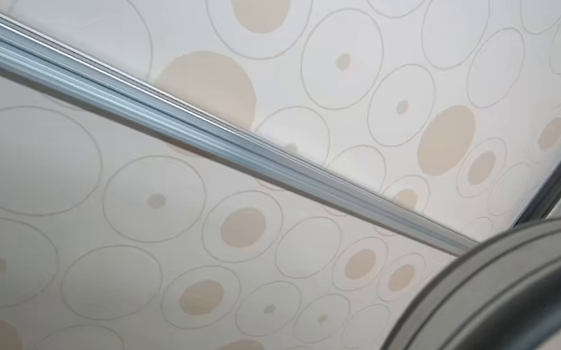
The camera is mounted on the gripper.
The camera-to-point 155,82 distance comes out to 458 mm.
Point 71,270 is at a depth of 516 mm.
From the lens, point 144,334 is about 596 mm away.
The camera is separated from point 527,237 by 77 mm.
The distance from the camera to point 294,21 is 481 mm.
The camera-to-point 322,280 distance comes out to 685 mm.
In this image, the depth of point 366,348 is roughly 824 mm.
